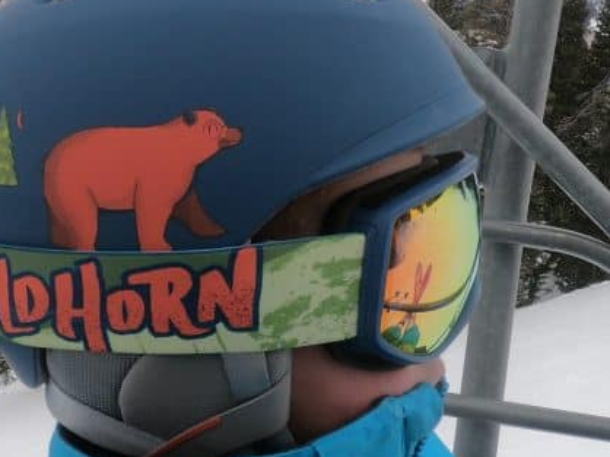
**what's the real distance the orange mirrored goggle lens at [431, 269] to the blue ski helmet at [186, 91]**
My estimate is 15.5 cm.

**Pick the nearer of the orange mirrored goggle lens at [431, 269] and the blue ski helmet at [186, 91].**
Should be the blue ski helmet.

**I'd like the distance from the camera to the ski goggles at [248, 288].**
Its depth is about 42.8 cm.

